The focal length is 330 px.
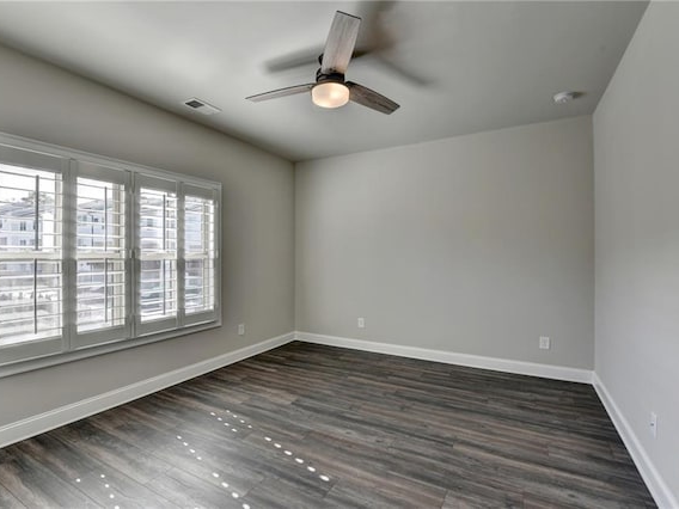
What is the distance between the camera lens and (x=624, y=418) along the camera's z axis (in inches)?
90.3

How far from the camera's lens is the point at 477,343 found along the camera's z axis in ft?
12.6

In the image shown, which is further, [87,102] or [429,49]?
[87,102]

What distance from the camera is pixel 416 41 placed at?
2195 millimetres

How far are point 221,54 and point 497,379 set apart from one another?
391cm

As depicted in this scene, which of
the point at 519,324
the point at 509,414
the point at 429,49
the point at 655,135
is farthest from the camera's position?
the point at 519,324

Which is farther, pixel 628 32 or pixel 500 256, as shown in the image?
pixel 500 256

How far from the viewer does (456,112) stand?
327 cm

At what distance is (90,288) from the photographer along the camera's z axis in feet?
8.86

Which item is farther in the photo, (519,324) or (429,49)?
(519,324)

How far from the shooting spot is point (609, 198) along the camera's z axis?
8.94 feet

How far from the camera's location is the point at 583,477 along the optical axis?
6.30ft

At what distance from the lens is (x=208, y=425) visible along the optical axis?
2.59m

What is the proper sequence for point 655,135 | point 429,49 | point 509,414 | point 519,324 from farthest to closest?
point 519,324
point 509,414
point 429,49
point 655,135

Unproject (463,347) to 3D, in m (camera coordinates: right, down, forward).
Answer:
(1.49, 1.11, 3.92)

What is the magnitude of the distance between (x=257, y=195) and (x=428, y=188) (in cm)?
224

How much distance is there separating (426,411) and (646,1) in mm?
3069

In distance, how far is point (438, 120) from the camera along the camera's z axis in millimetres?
3455

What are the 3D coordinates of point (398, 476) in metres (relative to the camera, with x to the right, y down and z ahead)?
(0.36, 1.34, 1.98)

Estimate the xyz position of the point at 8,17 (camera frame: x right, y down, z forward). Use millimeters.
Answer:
(-1991, -1433, 2040)

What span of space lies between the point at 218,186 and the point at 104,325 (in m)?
1.79

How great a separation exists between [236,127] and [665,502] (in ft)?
14.4

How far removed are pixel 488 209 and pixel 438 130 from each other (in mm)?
1081
